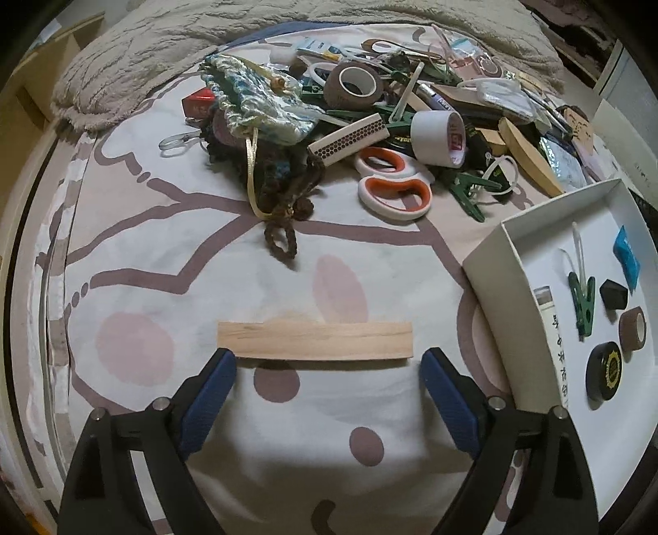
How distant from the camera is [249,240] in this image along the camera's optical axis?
0.14 metres

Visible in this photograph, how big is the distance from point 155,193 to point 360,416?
20.4 cm

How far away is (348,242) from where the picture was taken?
149 mm

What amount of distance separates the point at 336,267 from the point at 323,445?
0.314 ft

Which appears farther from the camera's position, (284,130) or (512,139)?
(512,139)

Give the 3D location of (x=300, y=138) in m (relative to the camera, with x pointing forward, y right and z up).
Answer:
(0.145, -0.017, 0.093)

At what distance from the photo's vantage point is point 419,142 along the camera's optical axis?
0.15 meters

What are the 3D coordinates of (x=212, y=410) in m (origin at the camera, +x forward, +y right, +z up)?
(0.082, -0.044, -0.050)

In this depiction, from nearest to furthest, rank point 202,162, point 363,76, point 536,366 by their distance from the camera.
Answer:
point 536,366 → point 363,76 → point 202,162

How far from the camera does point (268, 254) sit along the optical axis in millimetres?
141

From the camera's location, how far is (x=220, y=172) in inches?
6.42

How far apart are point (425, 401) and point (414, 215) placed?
113 millimetres

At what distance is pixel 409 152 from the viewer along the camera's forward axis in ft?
0.55

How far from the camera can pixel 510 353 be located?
11.1cm

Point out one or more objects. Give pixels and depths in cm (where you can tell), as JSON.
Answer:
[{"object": "white box", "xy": [490, 264], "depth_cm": 11.3}, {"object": "green clothespin", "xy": [582, 303]}, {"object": "black tape roll", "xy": [605, 371]}, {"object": "bedsheet", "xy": [206, 264], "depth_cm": 13.6}, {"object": "white tape roll", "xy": [438, 138], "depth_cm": 13.8}, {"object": "brown tape roll", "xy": [632, 334]}]

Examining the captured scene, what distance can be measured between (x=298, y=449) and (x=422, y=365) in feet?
0.24

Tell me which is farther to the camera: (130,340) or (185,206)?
(185,206)

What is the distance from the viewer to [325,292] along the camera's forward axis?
5.32 inches
